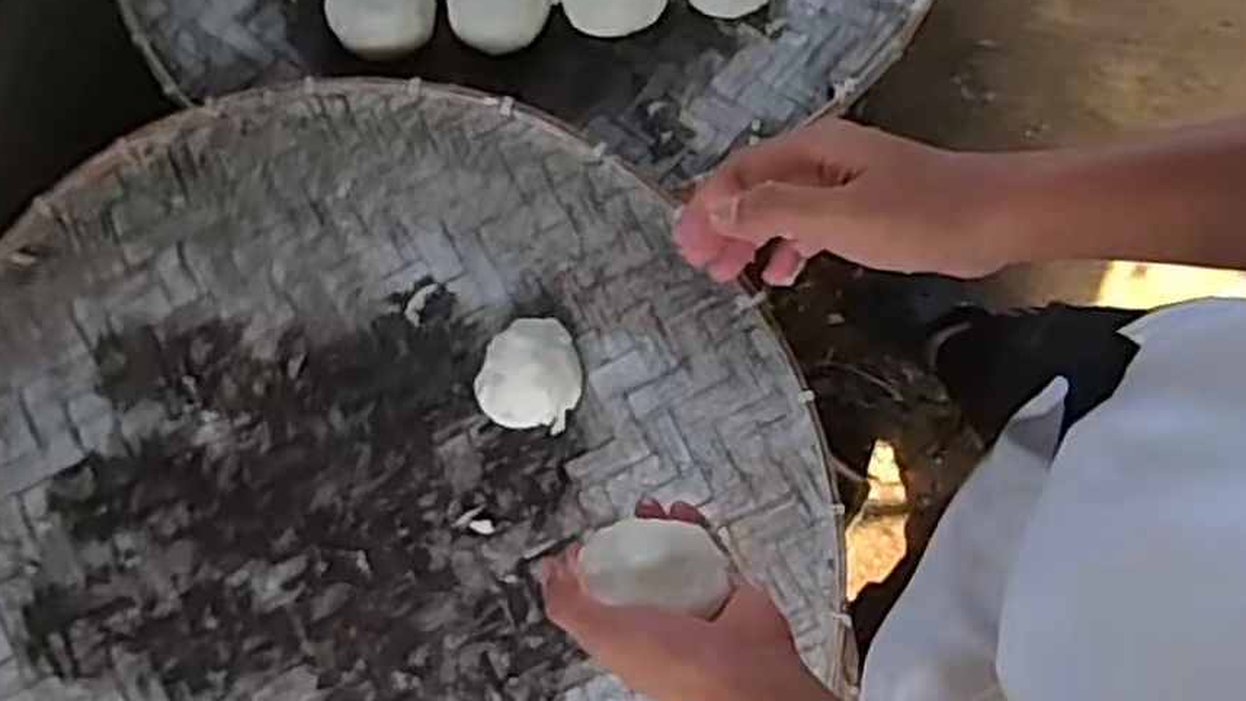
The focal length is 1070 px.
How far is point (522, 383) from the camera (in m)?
0.733
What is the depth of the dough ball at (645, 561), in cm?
56.0
